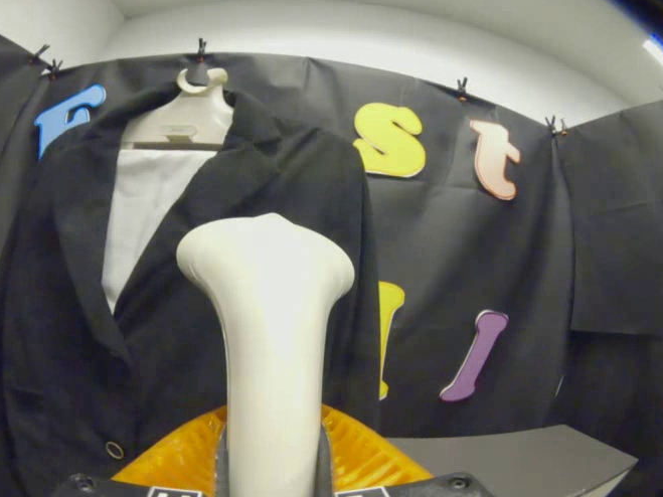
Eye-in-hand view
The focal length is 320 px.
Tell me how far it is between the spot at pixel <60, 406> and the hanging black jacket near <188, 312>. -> Approx. 182 millimetres
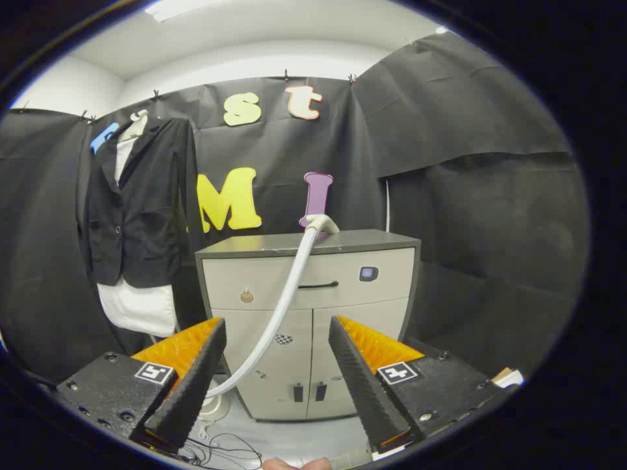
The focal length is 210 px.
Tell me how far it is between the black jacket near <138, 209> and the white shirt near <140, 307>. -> Approx. 325 millimetres
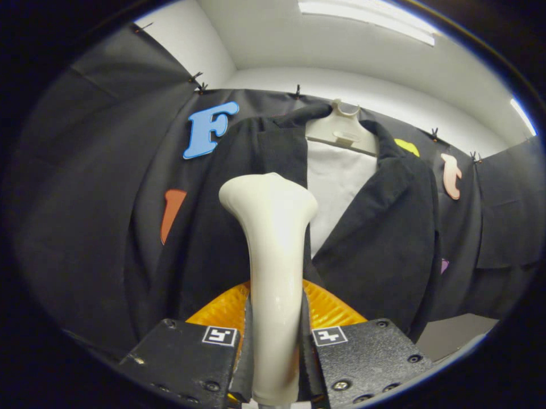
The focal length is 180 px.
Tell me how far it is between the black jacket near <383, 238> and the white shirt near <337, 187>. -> Approx. 100 millimetres
